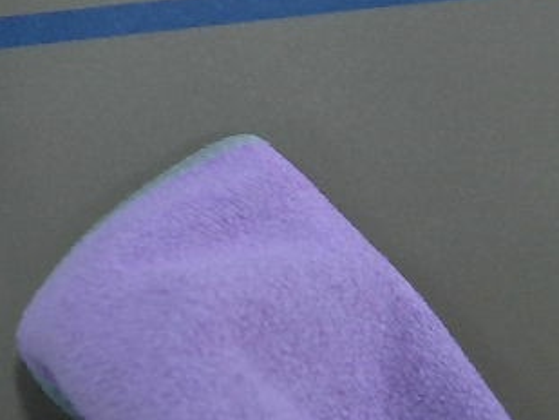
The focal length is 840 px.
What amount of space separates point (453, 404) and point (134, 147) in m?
0.111

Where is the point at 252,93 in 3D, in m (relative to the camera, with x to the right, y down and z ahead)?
(-0.008, -0.035, 0.252)

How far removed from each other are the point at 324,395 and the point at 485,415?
4.4 cm

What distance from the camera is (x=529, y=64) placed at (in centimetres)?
26.5

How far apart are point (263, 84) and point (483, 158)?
69 mm

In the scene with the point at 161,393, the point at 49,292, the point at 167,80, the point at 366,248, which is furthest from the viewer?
the point at 167,80

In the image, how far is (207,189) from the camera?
222 millimetres

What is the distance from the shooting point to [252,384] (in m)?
0.193

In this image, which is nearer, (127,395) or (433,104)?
(127,395)

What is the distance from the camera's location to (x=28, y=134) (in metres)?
0.241

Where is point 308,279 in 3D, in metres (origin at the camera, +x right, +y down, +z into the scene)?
(0.007, 0.017, 0.210)

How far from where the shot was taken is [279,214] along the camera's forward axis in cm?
22.3

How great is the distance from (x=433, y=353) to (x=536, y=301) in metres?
0.048

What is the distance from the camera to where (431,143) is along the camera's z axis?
0.843 feet

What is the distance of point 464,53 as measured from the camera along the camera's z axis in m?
0.263

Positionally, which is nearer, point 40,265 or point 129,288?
point 129,288

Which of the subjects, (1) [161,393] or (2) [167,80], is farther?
(2) [167,80]

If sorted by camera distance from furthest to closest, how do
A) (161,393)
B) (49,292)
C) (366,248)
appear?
(366,248) → (49,292) → (161,393)

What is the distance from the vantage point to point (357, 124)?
0.255 meters

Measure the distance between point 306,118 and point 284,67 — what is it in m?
0.017

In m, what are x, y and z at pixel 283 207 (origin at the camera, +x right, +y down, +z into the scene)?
(0.001, -0.001, 0.224)

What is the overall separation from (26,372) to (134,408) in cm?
6.1

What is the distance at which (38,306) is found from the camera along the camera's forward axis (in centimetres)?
20.3
